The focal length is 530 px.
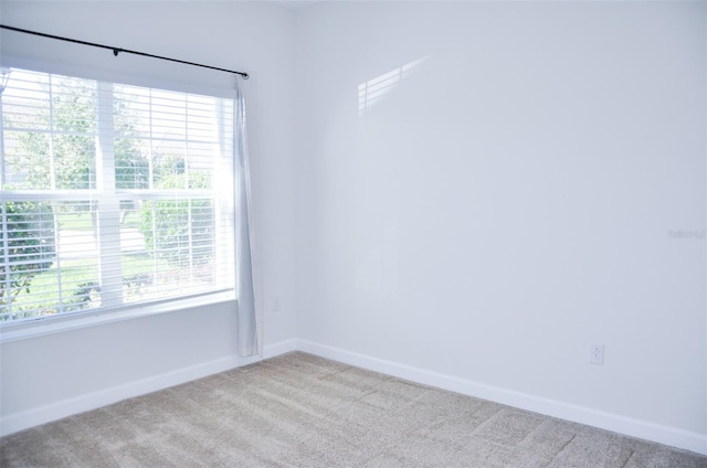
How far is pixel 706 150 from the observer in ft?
8.69

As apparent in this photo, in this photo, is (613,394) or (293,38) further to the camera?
(293,38)

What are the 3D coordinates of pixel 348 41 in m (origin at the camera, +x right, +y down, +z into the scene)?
(-0.04, -1.45, 4.02)

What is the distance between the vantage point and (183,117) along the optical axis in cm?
367

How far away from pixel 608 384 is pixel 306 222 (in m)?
2.48

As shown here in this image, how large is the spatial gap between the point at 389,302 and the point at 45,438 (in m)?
2.27

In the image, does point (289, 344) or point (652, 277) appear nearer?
point (652, 277)

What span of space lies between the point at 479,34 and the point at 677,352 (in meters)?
2.14

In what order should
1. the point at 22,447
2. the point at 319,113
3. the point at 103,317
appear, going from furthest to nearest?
the point at 319,113, the point at 103,317, the point at 22,447

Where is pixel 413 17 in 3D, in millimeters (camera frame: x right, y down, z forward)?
(409, -1473, 3625)

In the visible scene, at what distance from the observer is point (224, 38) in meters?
3.85

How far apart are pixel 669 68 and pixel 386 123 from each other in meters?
1.77

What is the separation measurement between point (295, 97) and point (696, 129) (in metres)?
2.84

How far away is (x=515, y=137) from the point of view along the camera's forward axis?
323cm

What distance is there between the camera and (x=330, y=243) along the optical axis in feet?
13.9

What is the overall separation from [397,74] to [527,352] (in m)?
2.06

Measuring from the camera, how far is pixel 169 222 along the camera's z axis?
144 inches

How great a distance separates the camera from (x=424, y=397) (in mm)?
3473

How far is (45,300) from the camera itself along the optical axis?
3.08 meters

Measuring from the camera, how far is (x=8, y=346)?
2.92m

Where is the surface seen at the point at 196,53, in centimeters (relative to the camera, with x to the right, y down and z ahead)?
(-109, -125, 369)

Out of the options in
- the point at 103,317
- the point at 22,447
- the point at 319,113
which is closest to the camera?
the point at 22,447

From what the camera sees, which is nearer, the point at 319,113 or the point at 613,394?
the point at 613,394
